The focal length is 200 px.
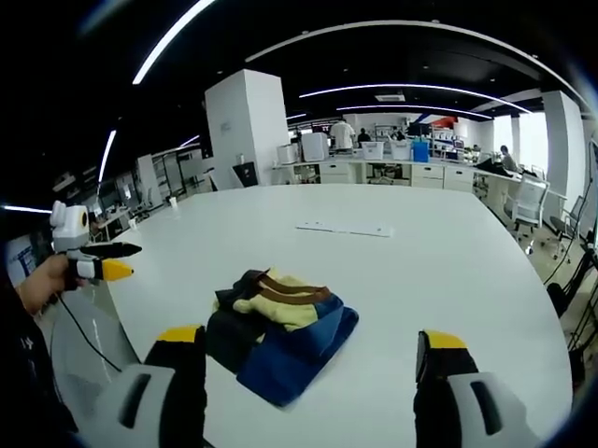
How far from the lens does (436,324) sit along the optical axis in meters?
0.238

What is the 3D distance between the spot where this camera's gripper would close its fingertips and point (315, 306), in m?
0.161

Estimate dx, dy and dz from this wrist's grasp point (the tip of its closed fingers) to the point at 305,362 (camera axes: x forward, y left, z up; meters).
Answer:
(0.091, 0.016, -0.105)

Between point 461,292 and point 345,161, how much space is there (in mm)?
2238

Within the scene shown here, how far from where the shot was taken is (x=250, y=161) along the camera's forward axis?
268.6 cm

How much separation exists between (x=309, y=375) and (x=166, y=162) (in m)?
6.835

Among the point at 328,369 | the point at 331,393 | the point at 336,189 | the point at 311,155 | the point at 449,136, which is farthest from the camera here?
the point at 449,136

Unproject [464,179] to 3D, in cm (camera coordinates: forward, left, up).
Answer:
(166.2, -179.2, 68.2)

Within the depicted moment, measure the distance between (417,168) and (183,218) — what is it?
2.258 m

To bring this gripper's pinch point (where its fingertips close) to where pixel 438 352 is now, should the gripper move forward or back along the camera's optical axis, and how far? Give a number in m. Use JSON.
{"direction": "back", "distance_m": 0.060}

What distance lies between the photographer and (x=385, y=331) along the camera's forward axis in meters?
0.253

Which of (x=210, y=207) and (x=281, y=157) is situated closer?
(x=210, y=207)

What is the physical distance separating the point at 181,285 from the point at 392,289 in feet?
1.575

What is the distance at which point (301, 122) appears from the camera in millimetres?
5888

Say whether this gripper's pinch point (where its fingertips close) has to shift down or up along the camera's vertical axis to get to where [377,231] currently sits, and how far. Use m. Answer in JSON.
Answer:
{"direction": "up", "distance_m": 0.075}

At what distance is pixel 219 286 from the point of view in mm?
399

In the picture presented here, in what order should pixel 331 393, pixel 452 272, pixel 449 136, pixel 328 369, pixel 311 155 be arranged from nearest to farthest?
1. pixel 331 393
2. pixel 328 369
3. pixel 452 272
4. pixel 311 155
5. pixel 449 136

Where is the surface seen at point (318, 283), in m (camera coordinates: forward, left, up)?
(0.378, -0.018, -0.087)

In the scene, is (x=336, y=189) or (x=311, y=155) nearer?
(x=336, y=189)

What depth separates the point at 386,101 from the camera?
4.715 meters

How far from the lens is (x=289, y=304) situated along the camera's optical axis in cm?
28.3

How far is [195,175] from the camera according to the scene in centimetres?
517.3

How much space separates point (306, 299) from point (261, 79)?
3.398m

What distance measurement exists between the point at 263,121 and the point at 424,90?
4.609 metres

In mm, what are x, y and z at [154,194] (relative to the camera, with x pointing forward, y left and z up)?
(4443, 4593, 1326)

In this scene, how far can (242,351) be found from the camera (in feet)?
0.803

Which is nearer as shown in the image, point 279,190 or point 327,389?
point 327,389
